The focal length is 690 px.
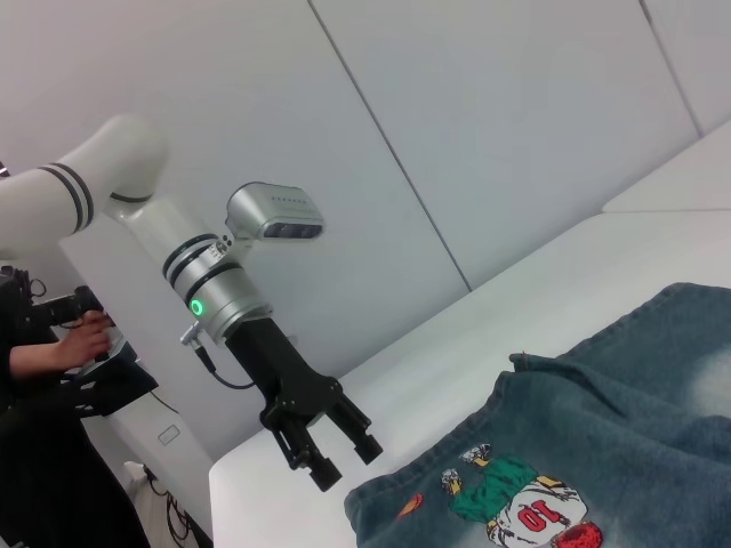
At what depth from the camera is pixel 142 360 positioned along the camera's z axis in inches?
32.26

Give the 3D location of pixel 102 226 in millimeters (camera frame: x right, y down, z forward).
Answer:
(-302, -55, 780)

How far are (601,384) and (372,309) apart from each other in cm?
42.1

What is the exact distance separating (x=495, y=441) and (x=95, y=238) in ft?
1.651

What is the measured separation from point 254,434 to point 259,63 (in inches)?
17.65

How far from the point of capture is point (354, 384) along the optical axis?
0.825m

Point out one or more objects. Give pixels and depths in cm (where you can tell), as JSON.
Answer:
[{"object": "person", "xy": [46, 378]}, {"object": "hem", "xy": [378, 501], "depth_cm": 52.7}]

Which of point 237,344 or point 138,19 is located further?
point 138,19

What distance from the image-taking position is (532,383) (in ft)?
1.744

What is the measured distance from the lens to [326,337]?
34.36 inches

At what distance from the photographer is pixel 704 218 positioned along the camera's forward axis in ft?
2.321

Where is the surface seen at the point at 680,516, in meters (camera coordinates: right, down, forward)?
(0.156, 0.122, 0.353)

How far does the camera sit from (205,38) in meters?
0.771

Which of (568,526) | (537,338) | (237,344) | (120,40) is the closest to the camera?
(568,526)

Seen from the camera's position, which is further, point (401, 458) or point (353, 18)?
point (353, 18)

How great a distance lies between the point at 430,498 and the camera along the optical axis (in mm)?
512

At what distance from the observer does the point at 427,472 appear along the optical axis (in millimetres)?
549

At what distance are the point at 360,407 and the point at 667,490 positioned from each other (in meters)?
0.419
